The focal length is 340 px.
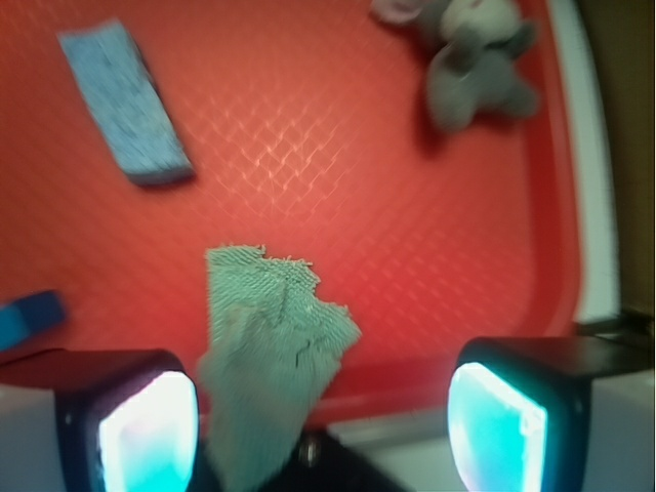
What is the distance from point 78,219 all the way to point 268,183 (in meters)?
0.086

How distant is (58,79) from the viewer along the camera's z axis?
14.3cm

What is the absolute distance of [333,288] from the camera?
0.161 metres

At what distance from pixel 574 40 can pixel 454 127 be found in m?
0.113

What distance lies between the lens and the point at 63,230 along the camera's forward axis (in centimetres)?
14.4

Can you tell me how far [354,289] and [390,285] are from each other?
1.8 centimetres

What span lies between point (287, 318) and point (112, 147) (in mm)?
103

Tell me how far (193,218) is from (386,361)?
11.4cm

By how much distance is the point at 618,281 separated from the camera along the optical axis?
7.23 inches

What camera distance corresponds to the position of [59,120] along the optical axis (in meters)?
0.143

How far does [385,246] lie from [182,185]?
0.099 m

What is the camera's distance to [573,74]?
0.179m

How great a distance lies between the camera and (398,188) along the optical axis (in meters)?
0.165

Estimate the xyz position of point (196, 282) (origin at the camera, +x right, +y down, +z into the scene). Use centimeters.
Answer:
(-5.2, 1.4, 15.3)

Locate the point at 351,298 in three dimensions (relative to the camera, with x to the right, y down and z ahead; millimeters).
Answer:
(19, 23, 162)

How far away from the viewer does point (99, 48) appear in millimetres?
132

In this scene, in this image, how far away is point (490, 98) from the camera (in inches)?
6.10

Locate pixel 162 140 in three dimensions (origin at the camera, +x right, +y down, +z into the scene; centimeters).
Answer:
(-6.1, -4.5, 13.6)
